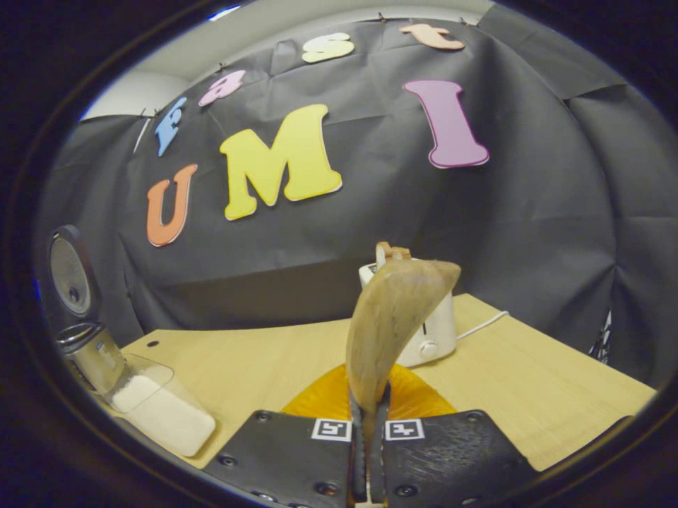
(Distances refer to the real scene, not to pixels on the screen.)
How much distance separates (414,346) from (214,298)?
615 mm

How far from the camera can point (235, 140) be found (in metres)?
0.60

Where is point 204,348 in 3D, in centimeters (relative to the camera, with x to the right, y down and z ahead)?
(-38.4, 28.0, 51.4)

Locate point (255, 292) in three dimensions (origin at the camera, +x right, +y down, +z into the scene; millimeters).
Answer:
(-235, 115, 611)

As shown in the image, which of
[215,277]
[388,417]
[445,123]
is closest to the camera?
[388,417]

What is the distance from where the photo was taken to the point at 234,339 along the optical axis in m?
0.56

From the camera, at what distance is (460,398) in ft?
0.66

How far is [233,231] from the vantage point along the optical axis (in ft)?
2.00

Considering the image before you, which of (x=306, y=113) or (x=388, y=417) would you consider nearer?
(x=388, y=417)

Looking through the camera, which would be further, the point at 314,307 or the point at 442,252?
the point at 314,307

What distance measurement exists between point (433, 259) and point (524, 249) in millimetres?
247

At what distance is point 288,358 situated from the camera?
0.41 m

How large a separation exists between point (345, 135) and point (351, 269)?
1.239 feet

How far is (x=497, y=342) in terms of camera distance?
0.958 feet

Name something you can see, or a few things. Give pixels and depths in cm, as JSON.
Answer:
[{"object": "toaster", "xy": [437, 332], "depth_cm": 29.9}]

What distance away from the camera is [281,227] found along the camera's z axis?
0.57 metres

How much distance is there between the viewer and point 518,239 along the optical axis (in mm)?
450

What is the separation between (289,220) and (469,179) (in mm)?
446
